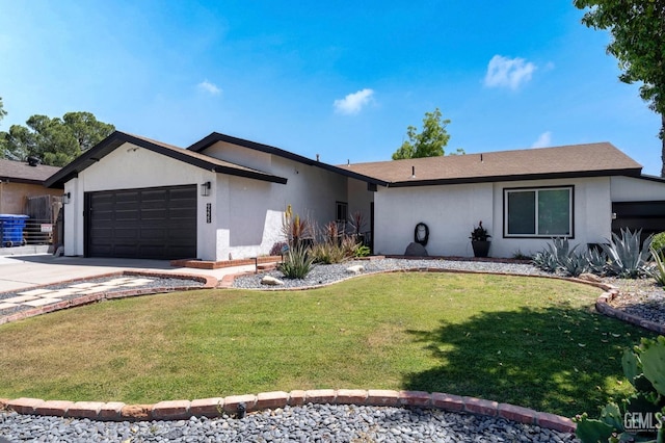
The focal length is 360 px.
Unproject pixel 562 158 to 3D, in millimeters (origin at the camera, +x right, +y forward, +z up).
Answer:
(8511, 13195, 2325)

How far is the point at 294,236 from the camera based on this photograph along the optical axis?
38.0ft

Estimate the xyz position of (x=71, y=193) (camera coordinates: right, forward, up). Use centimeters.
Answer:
(-1035, 1413, 109)

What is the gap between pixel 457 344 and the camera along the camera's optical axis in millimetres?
4211

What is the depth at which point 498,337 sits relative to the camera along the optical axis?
4.46m

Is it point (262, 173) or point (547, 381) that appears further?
point (262, 173)

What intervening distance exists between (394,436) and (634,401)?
1.54 m

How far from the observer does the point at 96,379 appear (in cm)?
351

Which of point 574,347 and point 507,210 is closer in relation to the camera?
point 574,347

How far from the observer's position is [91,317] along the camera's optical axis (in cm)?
553

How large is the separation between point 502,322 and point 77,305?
7.04 m

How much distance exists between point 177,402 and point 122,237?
12.1 m

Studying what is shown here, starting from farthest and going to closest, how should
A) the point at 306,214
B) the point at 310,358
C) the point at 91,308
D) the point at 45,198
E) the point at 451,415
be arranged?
the point at 45,198 > the point at 306,214 > the point at 91,308 > the point at 310,358 > the point at 451,415

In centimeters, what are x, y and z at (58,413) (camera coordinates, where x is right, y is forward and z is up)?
(-232, 302, -162)

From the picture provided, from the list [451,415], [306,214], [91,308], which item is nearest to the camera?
[451,415]

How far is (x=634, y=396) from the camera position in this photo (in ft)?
5.12

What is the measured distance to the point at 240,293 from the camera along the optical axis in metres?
6.91

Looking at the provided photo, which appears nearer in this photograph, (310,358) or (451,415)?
(451,415)

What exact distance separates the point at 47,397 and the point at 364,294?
482 centimetres

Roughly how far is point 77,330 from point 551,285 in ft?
28.4

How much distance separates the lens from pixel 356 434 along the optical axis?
8.55ft

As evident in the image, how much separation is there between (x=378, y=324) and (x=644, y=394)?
3568 mm

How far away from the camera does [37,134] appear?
35.9 m
